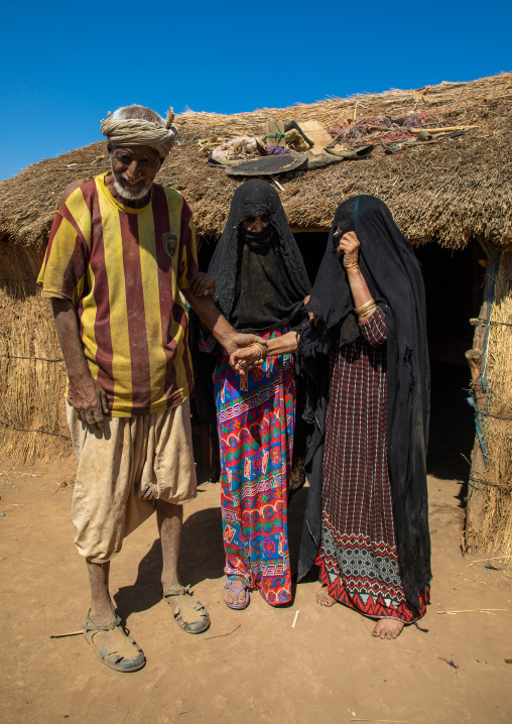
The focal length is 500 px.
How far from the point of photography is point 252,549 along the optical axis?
2760 millimetres

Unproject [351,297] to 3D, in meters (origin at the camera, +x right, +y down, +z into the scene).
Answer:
(0.45, -0.30, 2.37)

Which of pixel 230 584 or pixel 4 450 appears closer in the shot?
pixel 230 584

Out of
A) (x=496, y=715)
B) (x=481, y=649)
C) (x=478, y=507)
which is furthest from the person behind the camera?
(x=478, y=507)

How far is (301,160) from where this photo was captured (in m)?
4.22

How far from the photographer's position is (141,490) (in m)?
2.34

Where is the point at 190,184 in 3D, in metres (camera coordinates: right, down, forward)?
(-0.55, -1.49, 4.21)

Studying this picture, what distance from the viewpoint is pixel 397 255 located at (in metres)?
2.36

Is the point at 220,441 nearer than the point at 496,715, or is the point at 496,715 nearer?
the point at 496,715

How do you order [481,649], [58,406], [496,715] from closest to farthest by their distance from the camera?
[496,715]
[481,649]
[58,406]

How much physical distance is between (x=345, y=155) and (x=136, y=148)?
2.63 metres

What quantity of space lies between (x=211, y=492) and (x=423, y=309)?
257 cm

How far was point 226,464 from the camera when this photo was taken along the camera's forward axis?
2658 mm

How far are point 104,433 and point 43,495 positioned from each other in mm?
2412

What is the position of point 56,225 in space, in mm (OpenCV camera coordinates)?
(-795, -546, 2006)

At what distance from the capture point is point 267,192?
249 cm

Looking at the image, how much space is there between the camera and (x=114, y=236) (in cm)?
209

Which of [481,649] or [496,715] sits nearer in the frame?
[496,715]

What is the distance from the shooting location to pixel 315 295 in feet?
8.03

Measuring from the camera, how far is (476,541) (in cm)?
328

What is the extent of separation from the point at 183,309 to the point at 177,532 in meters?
1.13

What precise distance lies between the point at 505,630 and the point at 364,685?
2.89 ft

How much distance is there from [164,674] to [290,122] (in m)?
4.69
